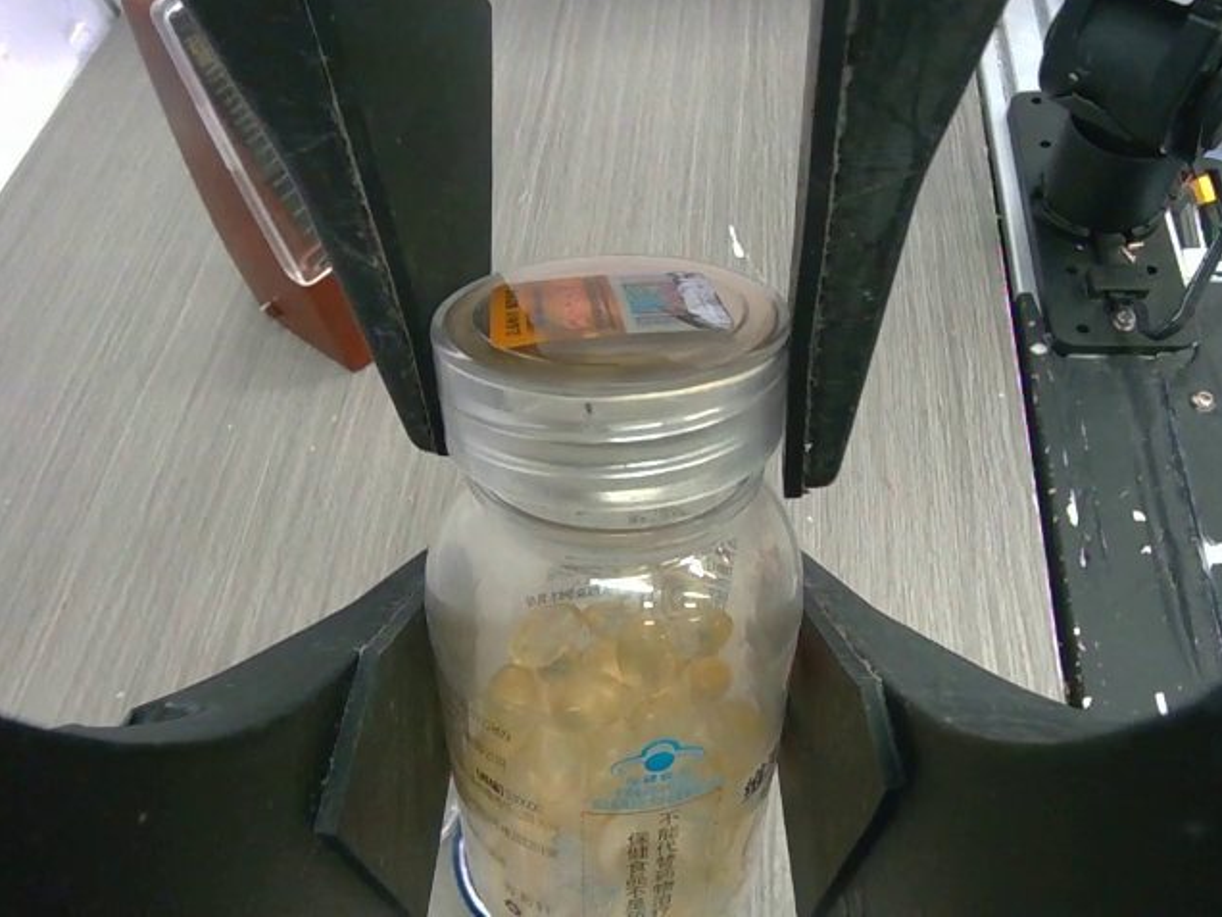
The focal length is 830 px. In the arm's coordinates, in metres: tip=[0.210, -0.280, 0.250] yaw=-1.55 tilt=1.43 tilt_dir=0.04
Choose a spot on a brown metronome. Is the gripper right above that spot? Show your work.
Brown metronome: pixel (244, 206)
Where the gripper would land: (608, 559)
Gap right in the picture ≈ -0.209 m
Gap up in the picture ≈ 0.263 m
Picture right, in the arm's axes = (cos(yaw), sin(yaw)) = (cos(-1.55), sin(-1.55)) = (0.021, -1.000)
Picture up, in the arm's axes = (-sin(yaw), cos(yaw)) = (1.000, 0.021)
Move = gap right · picture right + gap up · picture up = -0.209 · (0.021, -1.000) + 0.263 · (1.000, 0.021) = (0.259, 0.215) m
Target = tip + move = (0.210, -0.280) + (0.259, 0.215) = (0.469, -0.065) m
Distance to move = √(0.259² + 0.215²) = 0.337 m
Lined up (within 0.02 m)? 0.337 ≥ 0.02, so no
